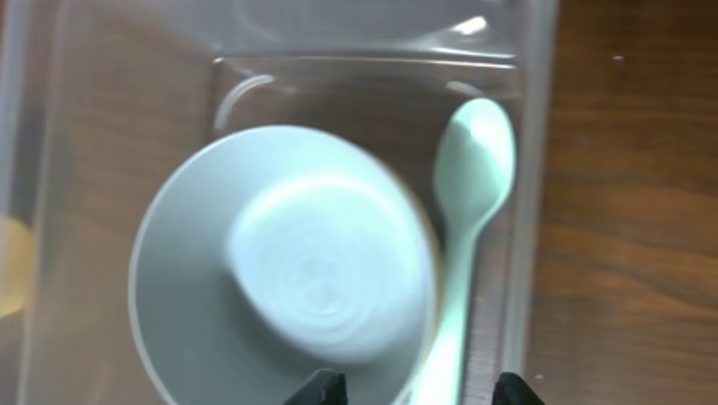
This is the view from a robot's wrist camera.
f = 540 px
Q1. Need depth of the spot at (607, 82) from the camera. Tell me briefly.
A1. Close to 220 millimetres.

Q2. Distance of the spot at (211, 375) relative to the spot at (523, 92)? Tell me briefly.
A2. Approximately 176 millimetres.

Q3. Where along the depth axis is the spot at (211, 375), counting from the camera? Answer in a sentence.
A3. The camera is 219 millimetres from the spot at (211, 375).

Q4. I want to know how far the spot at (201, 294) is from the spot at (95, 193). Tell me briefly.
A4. roughly 58 millimetres

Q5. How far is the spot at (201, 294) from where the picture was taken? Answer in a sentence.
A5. I'd say 234 millimetres.

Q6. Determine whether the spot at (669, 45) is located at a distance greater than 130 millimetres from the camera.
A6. Yes

